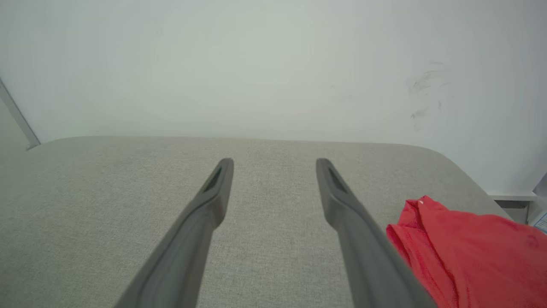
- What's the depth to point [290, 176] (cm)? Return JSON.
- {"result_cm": 38.5}
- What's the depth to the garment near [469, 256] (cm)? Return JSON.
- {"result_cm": 22.0}
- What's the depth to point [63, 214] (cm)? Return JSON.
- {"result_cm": 31.6}
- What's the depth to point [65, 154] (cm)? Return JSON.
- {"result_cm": 49.5}
